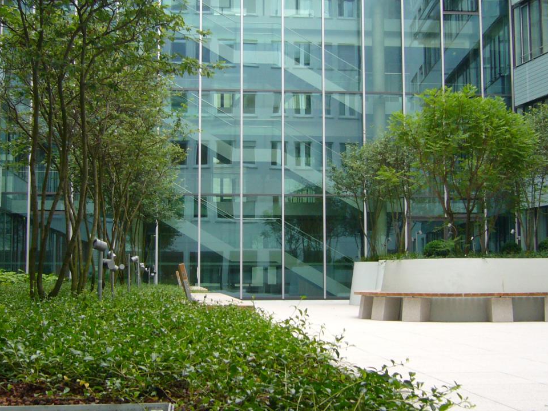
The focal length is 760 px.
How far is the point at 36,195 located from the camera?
11.2 m

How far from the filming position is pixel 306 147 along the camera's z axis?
29.8 metres

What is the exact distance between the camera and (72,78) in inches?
533

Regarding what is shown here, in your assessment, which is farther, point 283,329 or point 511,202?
point 511,202

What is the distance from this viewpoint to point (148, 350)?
17.0ft

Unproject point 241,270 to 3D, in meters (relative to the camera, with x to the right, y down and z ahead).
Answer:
(-1.25, 2.50, 29.15)

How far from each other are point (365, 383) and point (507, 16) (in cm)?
2948

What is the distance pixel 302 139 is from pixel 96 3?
19454 mm

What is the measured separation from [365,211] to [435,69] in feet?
21.5

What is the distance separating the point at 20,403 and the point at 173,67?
25.6 feet

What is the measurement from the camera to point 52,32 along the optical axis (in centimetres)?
1152

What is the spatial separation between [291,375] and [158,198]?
2165 centimetres

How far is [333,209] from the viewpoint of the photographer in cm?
2957

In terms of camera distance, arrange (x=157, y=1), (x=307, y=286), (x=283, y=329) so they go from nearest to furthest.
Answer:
(x=283, y=329)
(x=157, y=1)
(x=307, y=286)

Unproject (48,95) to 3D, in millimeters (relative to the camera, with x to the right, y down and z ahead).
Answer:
(-3398, -1658, 11281)

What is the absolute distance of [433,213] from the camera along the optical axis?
1139 inches

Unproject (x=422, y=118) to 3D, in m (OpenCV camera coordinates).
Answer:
(3.44, -2.02, 17.65)

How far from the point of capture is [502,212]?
2722 centimetres

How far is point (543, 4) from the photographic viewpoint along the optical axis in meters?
28.3

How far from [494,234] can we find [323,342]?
85.1 feet

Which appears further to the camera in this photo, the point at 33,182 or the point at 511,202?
the point at 511,202

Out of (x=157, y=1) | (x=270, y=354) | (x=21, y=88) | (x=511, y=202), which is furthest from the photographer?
(x=511, y=202)

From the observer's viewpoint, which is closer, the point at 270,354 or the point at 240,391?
the point at 240,391
